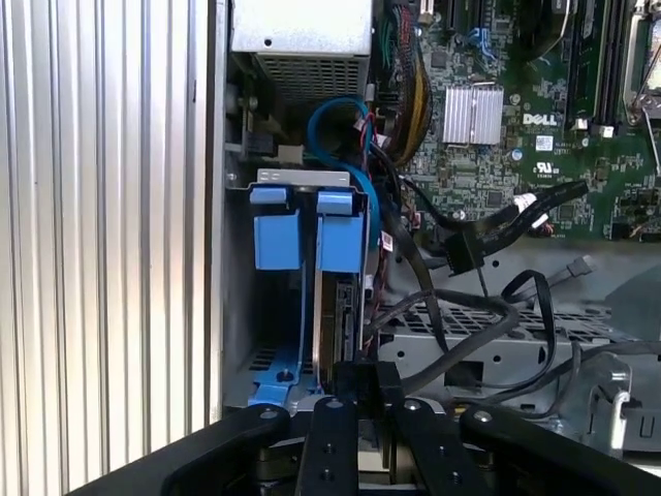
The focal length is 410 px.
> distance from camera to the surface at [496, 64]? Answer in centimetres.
Approximately 31.2 cm.
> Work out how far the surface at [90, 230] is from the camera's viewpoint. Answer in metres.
The surface at [90, 230] sits about 0.359 m away.
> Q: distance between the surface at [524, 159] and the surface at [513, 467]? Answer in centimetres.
Roughly 28.0 cm in a straight line.
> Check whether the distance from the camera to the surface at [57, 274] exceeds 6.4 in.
Yes.
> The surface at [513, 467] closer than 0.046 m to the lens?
No.
